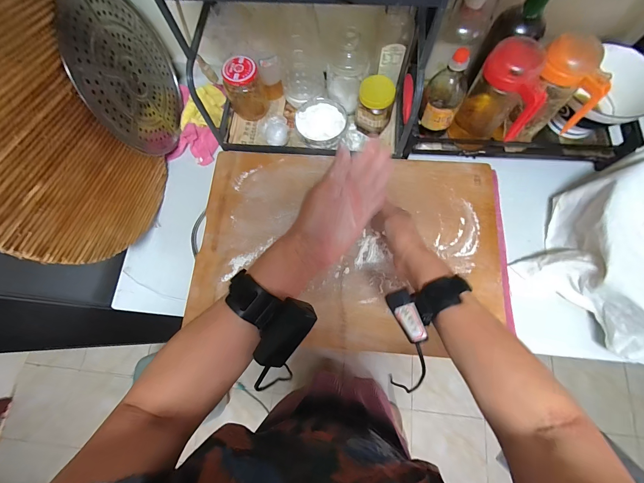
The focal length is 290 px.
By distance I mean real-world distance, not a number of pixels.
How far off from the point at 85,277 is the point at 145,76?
0.42 meters

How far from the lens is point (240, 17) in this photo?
552mm

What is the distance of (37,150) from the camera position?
39.7cm

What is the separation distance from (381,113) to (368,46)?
0.12 meters

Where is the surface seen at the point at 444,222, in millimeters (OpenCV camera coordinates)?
(245, -38, 586)

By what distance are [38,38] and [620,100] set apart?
0.98 metres

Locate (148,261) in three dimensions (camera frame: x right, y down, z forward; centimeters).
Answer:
(-35.8, 4.1, 60.4)

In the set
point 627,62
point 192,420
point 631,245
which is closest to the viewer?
point 192,420

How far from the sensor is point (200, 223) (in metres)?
0.62

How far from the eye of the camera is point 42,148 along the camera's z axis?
0.40 meters

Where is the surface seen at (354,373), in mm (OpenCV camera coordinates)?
(144, 585, 1299)

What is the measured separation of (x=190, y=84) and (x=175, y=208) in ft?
0.83

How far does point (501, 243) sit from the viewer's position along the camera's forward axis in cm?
57.9

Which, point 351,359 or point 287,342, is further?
point 351,359

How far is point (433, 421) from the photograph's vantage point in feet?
4.09

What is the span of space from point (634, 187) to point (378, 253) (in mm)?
438

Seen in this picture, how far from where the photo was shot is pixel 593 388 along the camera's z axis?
46.55 inches

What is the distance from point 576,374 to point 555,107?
1235 mm

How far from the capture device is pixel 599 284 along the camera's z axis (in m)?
0.47

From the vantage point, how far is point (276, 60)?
61.6 cm

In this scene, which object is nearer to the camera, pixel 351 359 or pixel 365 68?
pixel 365 68

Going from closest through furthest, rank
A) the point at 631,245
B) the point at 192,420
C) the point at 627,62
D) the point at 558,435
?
the point at 558,435
the point at 192,420
the point at 631,245
the point at 627,62
